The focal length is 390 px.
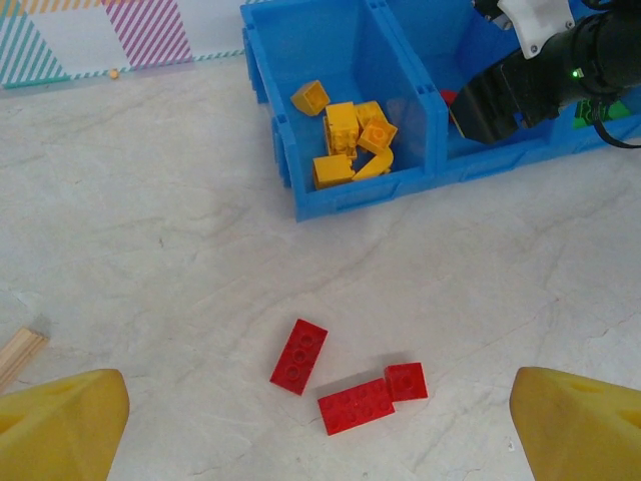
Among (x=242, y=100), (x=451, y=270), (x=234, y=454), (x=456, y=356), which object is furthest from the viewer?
(x=242, y=100)

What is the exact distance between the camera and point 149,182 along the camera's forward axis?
18.32 inches

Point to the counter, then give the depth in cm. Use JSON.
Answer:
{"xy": [149, 251], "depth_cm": 42.8}

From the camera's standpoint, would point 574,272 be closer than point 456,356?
No

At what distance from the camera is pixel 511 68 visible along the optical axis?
33.1 cm

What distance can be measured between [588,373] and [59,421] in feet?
1.502

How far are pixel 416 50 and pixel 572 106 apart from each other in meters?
0.222

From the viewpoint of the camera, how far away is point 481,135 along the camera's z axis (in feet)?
1.222

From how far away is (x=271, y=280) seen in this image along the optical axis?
41.8 cm

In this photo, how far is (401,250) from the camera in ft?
1.434

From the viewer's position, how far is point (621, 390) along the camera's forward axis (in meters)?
0.076

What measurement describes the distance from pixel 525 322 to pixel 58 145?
58.1 centimetres

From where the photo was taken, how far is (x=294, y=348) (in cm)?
36.9

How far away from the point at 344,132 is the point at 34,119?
0.400 m

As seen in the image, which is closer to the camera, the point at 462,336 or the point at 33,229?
the point at 462,336

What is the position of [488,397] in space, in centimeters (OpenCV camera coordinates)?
(16.6, 14.9, 37.4)

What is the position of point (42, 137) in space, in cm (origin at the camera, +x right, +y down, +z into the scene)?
(-34.3, -13.1, 49.0)

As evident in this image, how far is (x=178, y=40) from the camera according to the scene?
1.782ft
